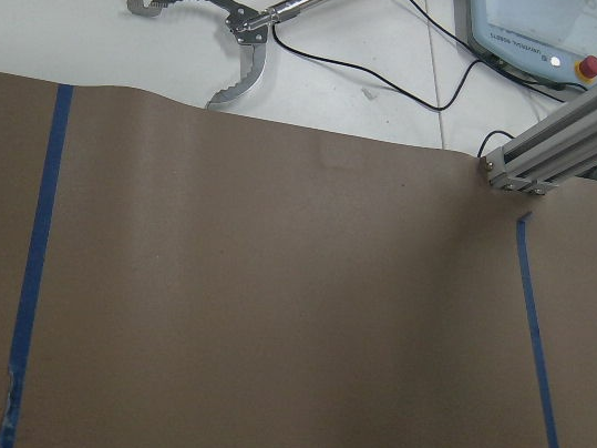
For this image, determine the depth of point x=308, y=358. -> I'd say 37.3 cm.
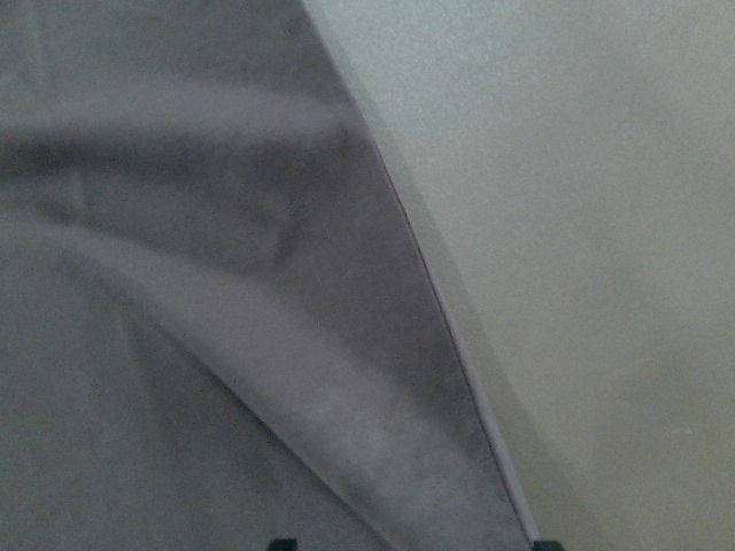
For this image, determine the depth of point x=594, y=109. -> I'd say 18.0 cm.
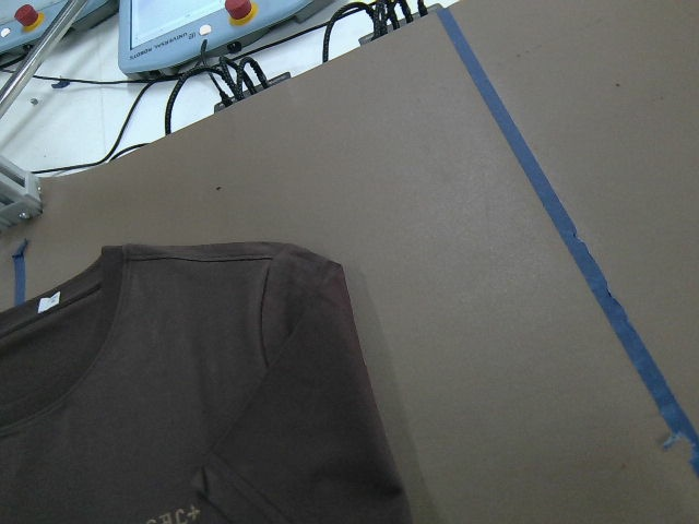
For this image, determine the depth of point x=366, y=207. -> I'd say 35.6 cm.
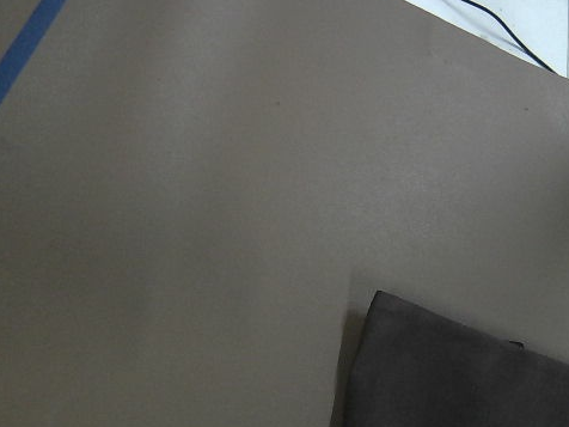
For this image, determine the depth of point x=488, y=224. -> I'd say 31.6 cm.
